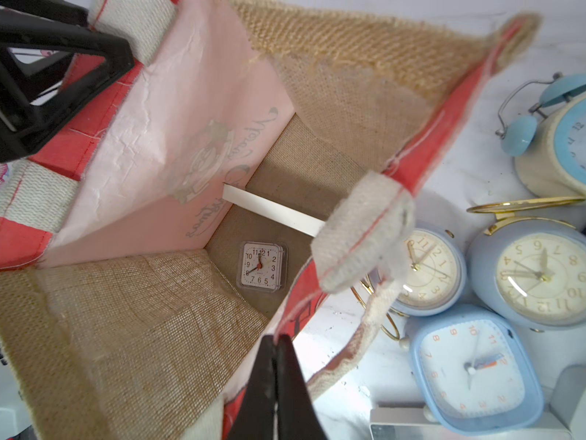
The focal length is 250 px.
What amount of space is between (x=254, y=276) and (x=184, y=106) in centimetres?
20.4

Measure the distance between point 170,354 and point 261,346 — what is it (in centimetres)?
15.9

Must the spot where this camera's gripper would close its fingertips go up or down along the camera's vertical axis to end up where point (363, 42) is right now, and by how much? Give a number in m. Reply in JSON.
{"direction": "up", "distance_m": 0.101}

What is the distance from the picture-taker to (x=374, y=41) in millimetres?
78

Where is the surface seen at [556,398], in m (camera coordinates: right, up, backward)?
(0.239, -0.152, -0.251)

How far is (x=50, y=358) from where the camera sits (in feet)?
0.46

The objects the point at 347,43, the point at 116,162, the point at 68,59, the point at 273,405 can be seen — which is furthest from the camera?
the point at 116,162

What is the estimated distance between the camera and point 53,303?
0.16 meters

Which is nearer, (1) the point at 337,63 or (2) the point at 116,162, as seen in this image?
(1) the point at 337,63

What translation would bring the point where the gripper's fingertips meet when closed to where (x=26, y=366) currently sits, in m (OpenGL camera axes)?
(-0.145, -0.031, -0.035)

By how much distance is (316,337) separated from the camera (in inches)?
12.36

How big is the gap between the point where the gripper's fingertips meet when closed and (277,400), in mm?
32

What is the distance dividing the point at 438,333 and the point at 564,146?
17.7 cm

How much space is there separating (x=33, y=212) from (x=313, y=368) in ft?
1.01

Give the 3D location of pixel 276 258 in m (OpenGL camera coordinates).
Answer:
(-0.022, -0.044, -0.308)

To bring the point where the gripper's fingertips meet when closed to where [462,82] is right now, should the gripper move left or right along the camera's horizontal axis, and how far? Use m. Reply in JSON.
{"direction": "right", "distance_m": 0.054}

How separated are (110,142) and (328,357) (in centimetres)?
30.4

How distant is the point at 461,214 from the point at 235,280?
0.898 feet

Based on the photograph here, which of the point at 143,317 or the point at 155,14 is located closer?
the point at 155,14

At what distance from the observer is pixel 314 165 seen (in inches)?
12.37

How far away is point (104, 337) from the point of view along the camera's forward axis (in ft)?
0.56

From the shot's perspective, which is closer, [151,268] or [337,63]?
[337,63]

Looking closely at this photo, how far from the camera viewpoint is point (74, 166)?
0.14 m

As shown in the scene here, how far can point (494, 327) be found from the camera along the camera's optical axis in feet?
0.77

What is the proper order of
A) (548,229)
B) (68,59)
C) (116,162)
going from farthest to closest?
1. (548,229)
2. (116,162)
3. (68,59)

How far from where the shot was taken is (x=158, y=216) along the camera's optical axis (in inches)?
9.21

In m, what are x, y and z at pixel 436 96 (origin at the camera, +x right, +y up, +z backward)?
(0.044, 0.036, -0.079)
